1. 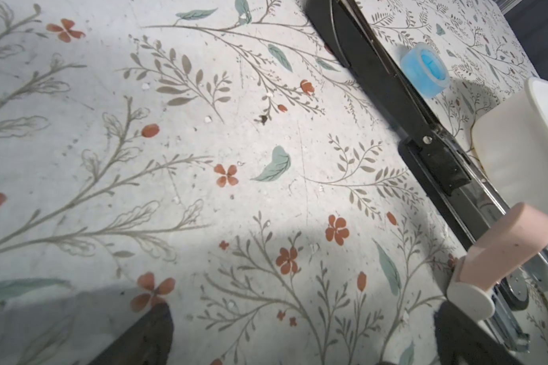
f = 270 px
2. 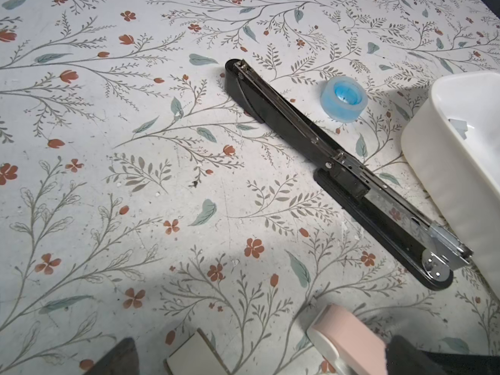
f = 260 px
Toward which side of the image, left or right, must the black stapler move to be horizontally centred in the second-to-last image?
Left.
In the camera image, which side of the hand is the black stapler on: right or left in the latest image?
Right.
